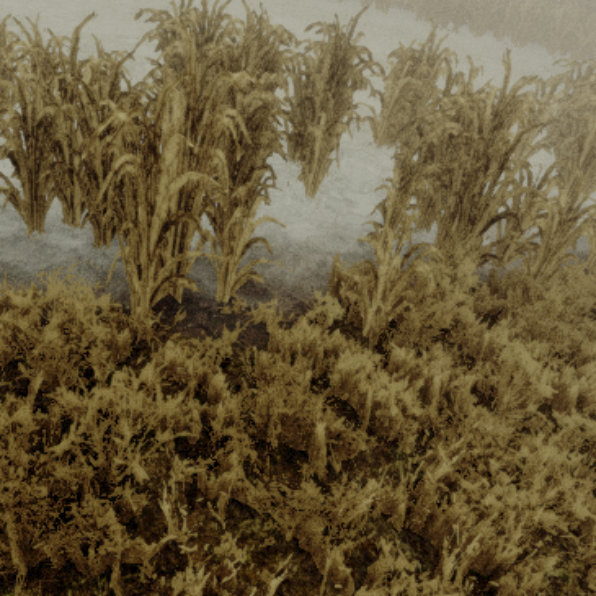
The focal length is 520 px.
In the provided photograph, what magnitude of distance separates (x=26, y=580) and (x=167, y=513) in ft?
2.29

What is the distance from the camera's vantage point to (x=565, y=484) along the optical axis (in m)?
3.24

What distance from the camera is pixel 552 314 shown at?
14.9ft

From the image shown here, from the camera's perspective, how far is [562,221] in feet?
15.9

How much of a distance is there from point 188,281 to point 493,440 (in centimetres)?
232

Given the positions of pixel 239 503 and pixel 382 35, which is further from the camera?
pixel 382 35

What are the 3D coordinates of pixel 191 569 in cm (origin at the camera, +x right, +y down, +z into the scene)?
(-54, 132, 273)

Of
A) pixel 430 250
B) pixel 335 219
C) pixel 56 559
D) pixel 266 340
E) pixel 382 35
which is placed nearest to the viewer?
pixel 56 559

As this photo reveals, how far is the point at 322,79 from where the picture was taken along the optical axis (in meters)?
5.67

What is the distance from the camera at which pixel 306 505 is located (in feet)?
9.14

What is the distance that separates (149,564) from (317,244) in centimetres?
351

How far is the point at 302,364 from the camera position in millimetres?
3745

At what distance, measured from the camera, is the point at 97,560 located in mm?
2566

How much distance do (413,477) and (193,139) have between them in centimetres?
258

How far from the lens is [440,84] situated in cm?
1252

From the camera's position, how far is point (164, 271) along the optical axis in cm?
360

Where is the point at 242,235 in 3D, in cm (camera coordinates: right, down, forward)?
(-44, -50, 402)

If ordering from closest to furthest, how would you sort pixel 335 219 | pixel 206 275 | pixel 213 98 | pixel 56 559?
pixel 56 559 < pixel 206 275 < pixel 213 98 < pixel 335 219

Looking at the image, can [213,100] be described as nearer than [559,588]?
No

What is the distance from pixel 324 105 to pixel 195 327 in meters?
3.35

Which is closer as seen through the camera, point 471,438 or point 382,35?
point 471,438

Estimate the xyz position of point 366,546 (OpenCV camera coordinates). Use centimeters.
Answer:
(37, 135, 312)

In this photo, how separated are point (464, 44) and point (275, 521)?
18335 millimetres
